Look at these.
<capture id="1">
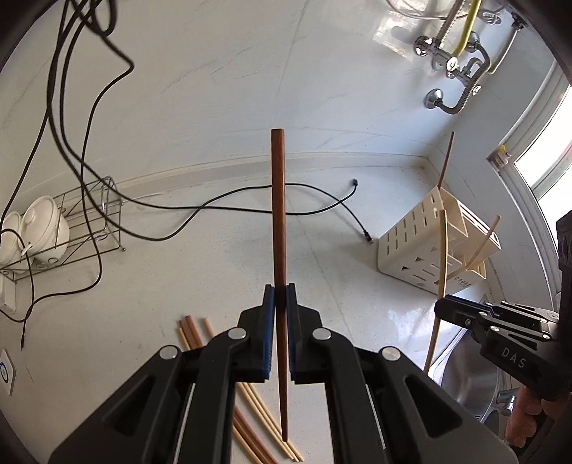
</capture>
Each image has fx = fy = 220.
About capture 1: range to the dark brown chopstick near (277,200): 11.4 centimeters.
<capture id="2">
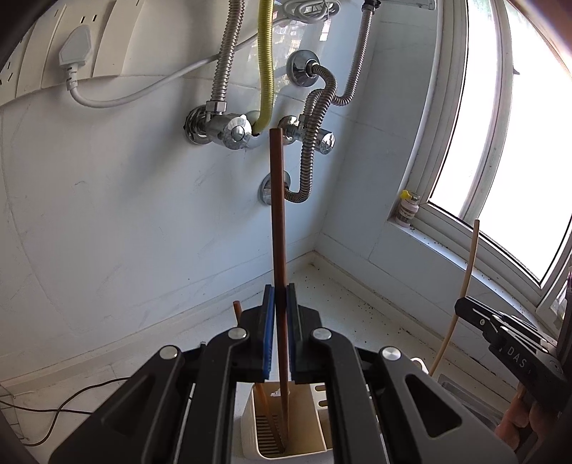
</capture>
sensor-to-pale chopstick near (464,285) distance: 15.2 centimeters.
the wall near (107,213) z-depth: 17.8 centimeters.
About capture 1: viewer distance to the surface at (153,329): 24.0 centimeters.
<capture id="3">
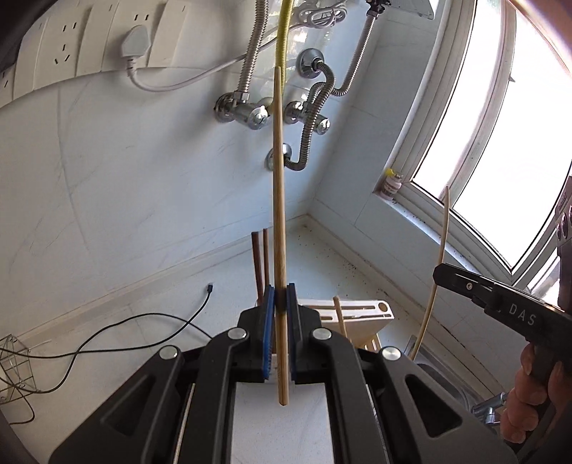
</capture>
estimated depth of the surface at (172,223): 34.1 centimeters.
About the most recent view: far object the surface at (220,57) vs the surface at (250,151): The surface at (250,151).
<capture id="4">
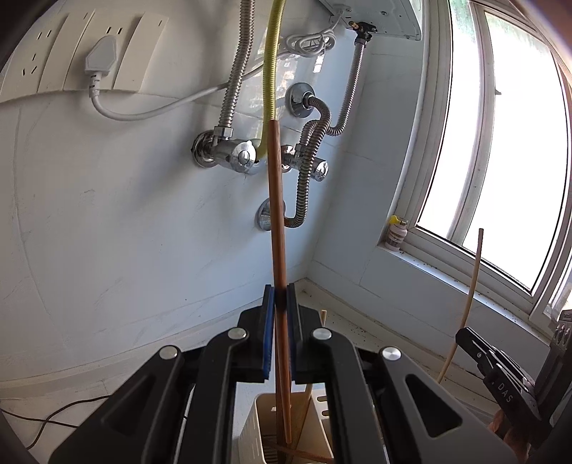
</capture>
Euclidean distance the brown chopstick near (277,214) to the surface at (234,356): 6.8 centimeters.
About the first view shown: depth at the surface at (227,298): 28.8 centimeters.
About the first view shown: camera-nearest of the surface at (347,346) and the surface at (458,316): The surface at (347,346).
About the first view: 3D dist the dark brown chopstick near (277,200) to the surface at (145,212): 30.5 centimeters.
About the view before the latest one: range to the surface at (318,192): 64.4 centimeters.
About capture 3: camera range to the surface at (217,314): 39.8 centimeters.
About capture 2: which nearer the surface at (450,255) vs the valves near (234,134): The valves near (234,134).
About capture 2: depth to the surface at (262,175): 32.4 centimeters.
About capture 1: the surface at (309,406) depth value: 23.6 centimeters.
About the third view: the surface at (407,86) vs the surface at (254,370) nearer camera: The surface at (254,370).
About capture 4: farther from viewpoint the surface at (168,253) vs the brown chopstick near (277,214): The surface at (168,253).
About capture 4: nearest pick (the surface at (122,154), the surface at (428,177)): The surface at (122,154).
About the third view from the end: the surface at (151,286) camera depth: 27.0 centimeters.
